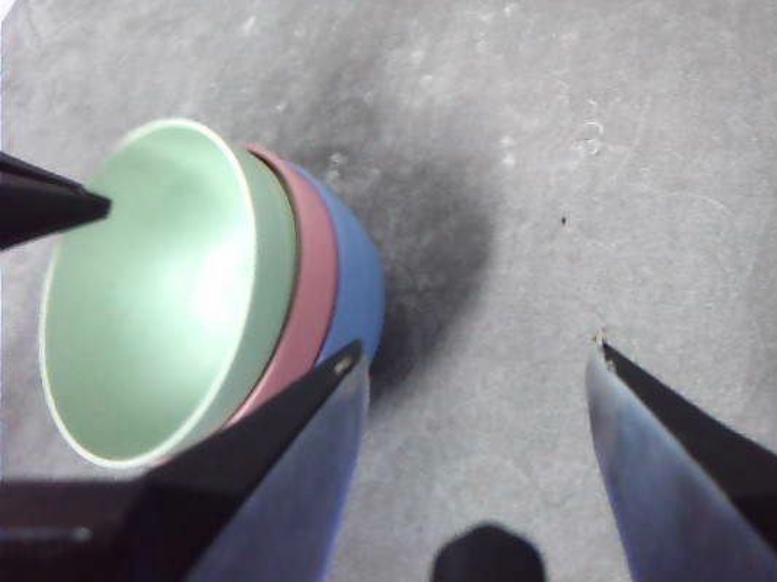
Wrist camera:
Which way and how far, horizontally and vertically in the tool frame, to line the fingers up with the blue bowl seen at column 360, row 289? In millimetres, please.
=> The alignment correction needed for the blue bowl seen at column 360, row 289 in the tool frame is 50 millimetres left and 52 millimetres down.
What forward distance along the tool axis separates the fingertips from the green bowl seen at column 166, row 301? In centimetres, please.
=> Looks like 18.0 centimetres.
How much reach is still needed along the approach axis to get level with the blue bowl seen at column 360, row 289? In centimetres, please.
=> Roughly 13.6 centimetres ahead of the tips.
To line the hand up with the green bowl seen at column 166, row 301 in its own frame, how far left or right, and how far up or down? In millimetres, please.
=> It's 155 millimetres left and 80 millimetres down in the gripper's frame.
